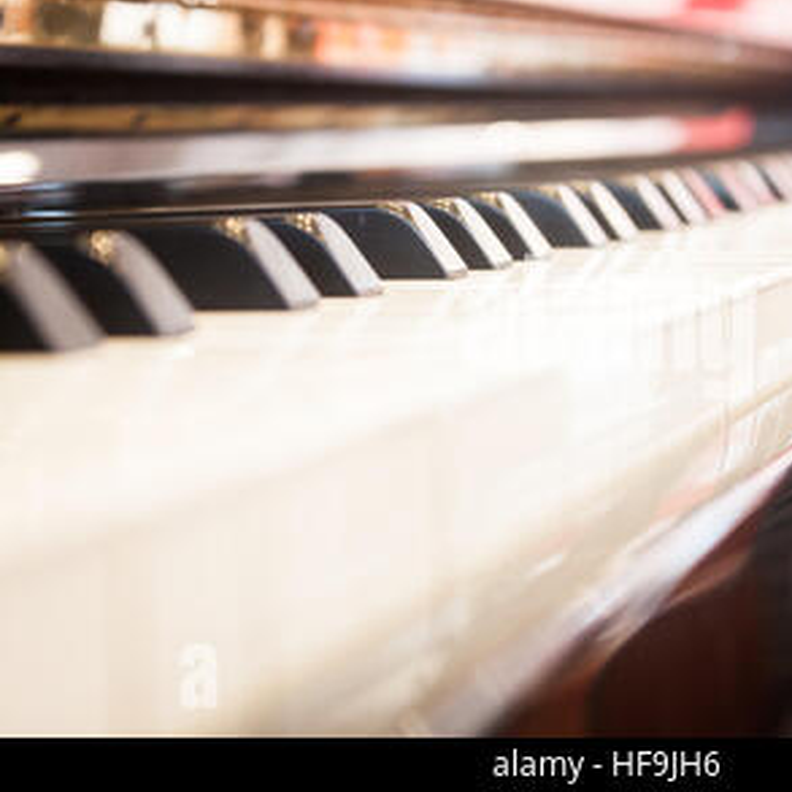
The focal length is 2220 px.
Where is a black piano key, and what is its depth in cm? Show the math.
Location: (228, 263)
Endpoints: (131, 228), (317, 295)
Apparent size = √((317 - 131)² + (295 - 228)²) = 198 px
Physical size ≈ 4.5 cm
Depth = focal length × physical size / apparent size = 2220 × 4.5 / 198 = 50.5 cm
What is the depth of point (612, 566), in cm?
48.5
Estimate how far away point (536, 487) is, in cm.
45.4
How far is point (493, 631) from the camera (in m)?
0.44
